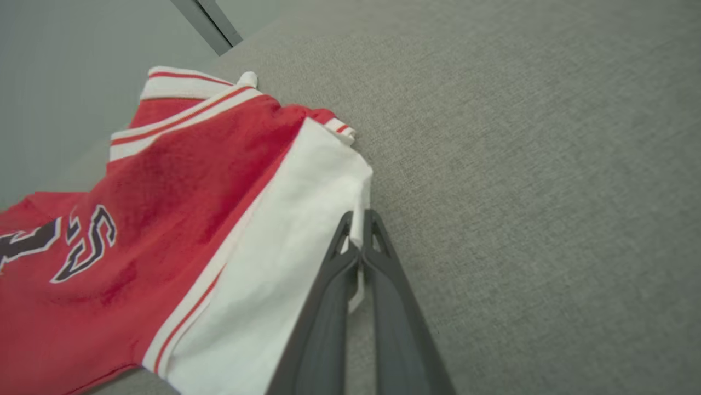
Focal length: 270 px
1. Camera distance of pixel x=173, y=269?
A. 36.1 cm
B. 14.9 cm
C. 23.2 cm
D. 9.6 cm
B
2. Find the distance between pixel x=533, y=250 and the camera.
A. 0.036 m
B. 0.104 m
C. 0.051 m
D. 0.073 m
B
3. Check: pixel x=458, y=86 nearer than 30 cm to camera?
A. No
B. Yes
B
